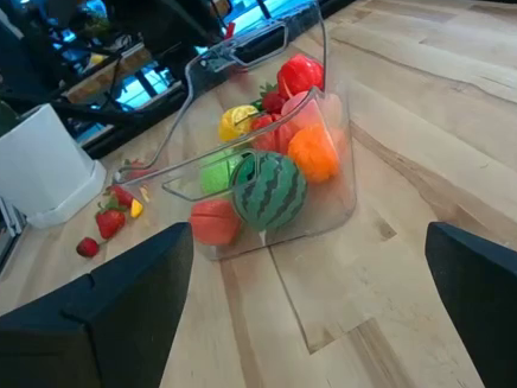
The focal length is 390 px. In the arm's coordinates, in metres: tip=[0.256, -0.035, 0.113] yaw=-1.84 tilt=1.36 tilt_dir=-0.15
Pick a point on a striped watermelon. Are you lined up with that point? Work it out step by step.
Striped watermelon: at (268, 199)
Going straight down, the gripper lands: below the picture
Error right in the picture ≈ -0.066 m
Error up in the picture ≈ 0.144 m
Picture right, in the arm's axes = (cos(yaw), sin(yaw)) = (cos(-1.84), sin(-1.84)) = (-0.266, -0.964)
Picture up, in the arm's axes = (-sin(yaw), cos(yaw)) = (0.964, -0.266)
Move = error right · picture right + error up · picture up = -0.066 · (-0.266, -0.964) + 0.144 · (0.964, -0.266) = (0.156, 0.025) m
New position = tip + move = (0.256, -0.035) + (0.156, 0.025) = (0.412, -0.010) m
Distance to move = √(0.156² + 0.025²) = 0.158 m
Lined up (within 0.02 m)? 0.158 ≥ 0.02, so no
